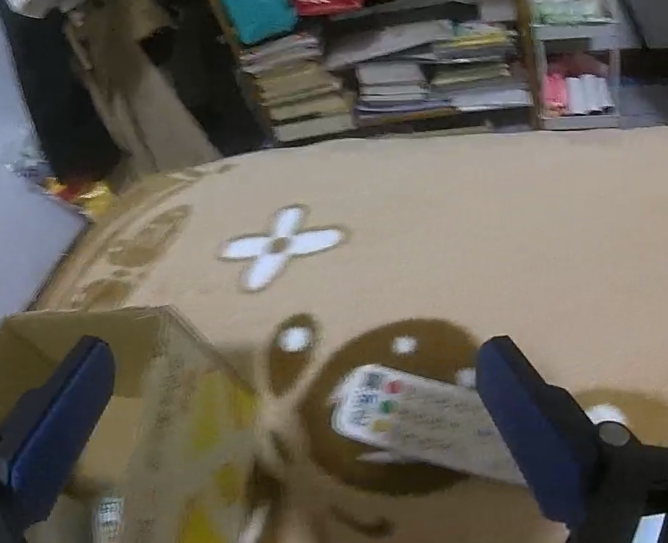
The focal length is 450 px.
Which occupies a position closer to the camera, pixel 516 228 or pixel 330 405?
pixel 330 405

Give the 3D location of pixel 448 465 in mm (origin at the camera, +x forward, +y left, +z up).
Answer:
(208, -59, -99)

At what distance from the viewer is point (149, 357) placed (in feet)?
0.769

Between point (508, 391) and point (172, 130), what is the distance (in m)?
1.098

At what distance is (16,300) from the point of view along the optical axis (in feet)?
3.346

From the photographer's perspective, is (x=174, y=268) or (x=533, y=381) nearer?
(x=533, y=381)

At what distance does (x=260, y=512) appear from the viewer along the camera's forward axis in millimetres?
228

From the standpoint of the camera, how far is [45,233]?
1089mm

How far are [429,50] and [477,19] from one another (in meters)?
0.145

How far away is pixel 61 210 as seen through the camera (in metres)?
1.131

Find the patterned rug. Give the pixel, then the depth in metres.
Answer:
(550, 225), 0.297 metres

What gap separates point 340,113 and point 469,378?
911 millimetres

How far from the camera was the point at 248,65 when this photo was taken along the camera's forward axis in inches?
37.67

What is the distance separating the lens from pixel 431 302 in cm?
28.7

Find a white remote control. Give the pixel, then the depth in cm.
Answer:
[413,428], 22.4 cm

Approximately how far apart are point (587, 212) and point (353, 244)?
0.599 ft

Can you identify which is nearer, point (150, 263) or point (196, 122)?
point (150, 263)

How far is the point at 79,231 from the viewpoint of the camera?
120.3 centimetres

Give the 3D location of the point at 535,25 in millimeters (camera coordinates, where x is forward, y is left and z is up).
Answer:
(756, -433, 490)
